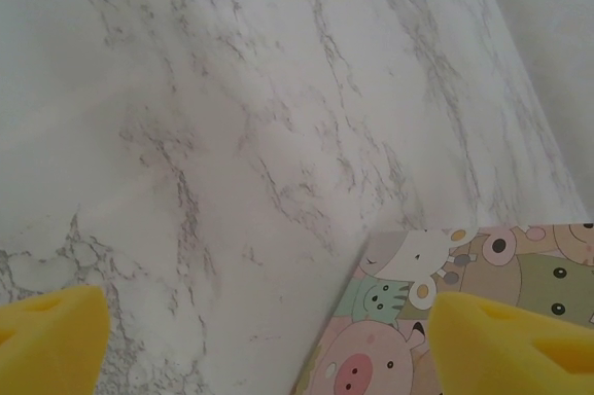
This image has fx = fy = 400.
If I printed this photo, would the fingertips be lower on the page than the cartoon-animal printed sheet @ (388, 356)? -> No
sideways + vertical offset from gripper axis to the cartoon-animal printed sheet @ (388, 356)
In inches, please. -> Right: 2.5 in, down: 4.3 in
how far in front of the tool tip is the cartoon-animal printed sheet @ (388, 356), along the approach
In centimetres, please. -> ~7.1 cm
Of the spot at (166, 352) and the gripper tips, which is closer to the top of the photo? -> The gripper tips
